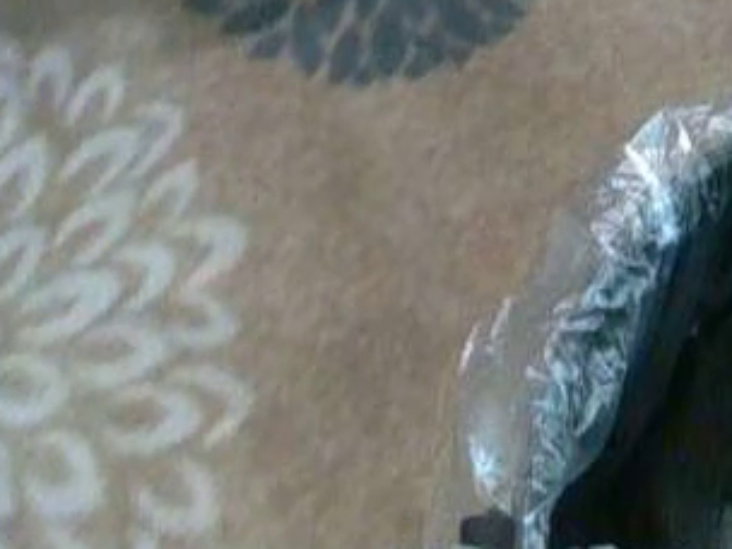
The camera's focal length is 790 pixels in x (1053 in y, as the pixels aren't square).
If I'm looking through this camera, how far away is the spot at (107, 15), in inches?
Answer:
25.7 in.
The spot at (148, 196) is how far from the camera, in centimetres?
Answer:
58.6 cm.
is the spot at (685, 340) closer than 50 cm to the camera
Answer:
Yes.
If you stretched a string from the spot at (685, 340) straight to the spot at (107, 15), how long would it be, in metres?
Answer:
0.557 m.
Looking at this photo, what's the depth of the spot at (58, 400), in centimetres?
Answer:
52.9 cm.
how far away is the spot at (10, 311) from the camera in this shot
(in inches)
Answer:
21.8 in.
